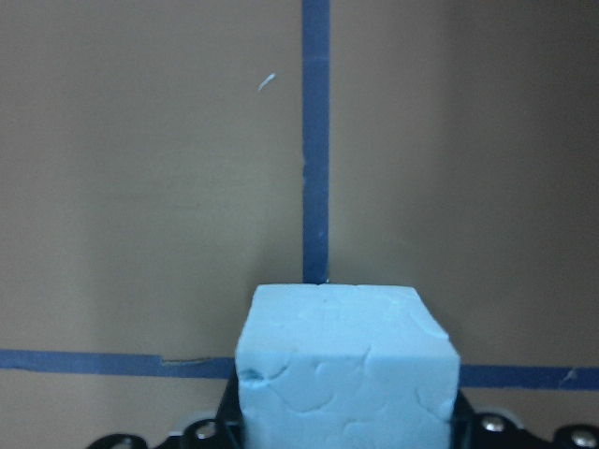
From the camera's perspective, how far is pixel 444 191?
16.2cm

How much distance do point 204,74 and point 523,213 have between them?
0.129m

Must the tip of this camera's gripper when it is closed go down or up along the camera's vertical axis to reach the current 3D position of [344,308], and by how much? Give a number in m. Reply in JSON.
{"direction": "up", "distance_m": 0.029}

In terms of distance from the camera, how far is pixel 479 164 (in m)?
0.159

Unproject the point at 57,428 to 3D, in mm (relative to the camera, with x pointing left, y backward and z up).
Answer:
(109, -193, -91)

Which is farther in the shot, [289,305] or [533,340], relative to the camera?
[533,340]

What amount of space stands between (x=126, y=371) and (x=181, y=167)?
9.1cm

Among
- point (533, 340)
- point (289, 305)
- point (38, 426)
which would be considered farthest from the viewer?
point (38, 426)

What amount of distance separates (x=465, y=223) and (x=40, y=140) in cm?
16.7

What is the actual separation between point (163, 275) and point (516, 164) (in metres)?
0.142

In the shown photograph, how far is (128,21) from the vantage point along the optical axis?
6.26 inches

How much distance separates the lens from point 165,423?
18.9 cm

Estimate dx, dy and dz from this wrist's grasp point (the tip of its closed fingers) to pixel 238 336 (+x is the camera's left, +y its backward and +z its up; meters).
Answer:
(0.039, -0.019, 0.012)

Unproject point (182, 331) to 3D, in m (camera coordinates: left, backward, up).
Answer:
(0.049, -0.180, -0.044)

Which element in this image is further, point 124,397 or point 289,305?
point 124,397

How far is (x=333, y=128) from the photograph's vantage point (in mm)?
161

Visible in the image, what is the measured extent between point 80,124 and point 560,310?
19.8cm

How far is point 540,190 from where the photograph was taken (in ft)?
0.524

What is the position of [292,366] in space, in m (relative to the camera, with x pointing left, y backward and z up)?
(0.003, -0.122, -0.039)

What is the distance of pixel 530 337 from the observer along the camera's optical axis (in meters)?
0.170

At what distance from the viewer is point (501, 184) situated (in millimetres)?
160

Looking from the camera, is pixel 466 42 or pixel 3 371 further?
pixel 3 371

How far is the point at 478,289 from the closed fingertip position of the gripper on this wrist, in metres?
0.065

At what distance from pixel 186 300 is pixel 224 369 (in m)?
0.033

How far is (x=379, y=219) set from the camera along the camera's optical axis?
166mm

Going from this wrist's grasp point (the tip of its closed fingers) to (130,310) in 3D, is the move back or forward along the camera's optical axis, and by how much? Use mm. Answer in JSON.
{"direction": "forward", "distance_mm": 20}

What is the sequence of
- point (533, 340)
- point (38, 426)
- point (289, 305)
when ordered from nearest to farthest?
point (289, 305) → point (533, 340) → point (38, 426)
